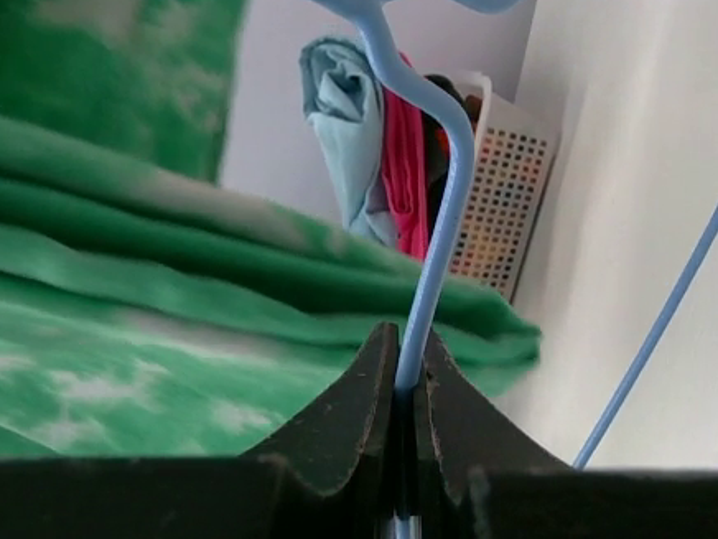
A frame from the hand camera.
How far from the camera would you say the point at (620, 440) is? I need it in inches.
18.9 in
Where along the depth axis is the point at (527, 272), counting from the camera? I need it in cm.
72.4 cm
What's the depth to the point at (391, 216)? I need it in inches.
27.2 in
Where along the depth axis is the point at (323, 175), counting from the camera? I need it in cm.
96.4 cm
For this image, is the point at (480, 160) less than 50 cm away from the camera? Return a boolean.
False
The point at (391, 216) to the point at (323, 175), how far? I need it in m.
0.297 m
